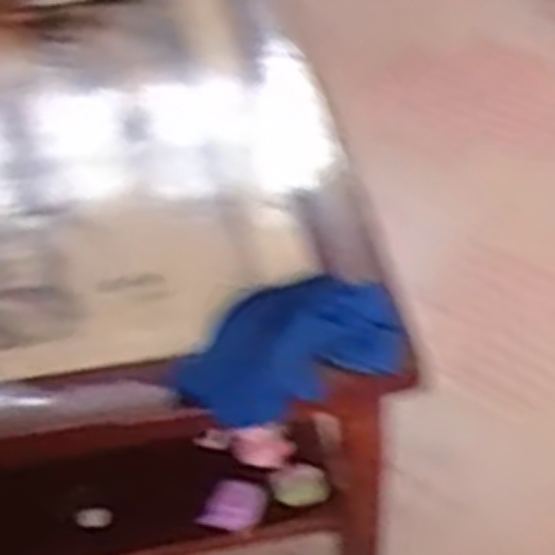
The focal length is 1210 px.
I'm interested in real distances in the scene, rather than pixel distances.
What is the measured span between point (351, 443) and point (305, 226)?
0.251 metres

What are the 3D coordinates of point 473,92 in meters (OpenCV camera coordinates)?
(0.370, -0.346, 2.300)

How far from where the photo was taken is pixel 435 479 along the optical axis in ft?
5.210

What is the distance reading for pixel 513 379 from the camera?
1766mm

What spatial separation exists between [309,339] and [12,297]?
31.7 centimetres

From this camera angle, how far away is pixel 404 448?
159.4 centimetres

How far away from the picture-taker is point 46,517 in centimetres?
147.6

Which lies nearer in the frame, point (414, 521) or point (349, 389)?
point (349, 389)

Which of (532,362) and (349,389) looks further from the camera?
(532,362)

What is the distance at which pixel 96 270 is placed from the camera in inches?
51.88

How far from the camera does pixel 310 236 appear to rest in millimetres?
1373

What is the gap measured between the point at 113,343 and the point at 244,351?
0.143m

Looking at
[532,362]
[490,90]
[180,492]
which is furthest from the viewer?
[490,90]

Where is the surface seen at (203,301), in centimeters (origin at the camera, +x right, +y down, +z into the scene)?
(-8.1, 2.7, 133.1)

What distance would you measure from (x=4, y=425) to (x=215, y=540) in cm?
37.2

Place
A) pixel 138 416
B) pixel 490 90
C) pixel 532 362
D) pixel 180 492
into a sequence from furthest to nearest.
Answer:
pixel 490 90 → pixel 532 362 → pixel 180 492 → pixel 138 416

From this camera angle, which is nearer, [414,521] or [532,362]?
[414,521]

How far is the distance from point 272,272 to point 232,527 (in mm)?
324

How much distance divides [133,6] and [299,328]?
25.25 inches

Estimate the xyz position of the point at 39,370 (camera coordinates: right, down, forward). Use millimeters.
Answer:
(-243, 95, 1229)

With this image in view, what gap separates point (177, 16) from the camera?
165.2 cm

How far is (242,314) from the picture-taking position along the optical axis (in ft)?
4.101

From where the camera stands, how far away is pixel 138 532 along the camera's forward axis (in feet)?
4.836
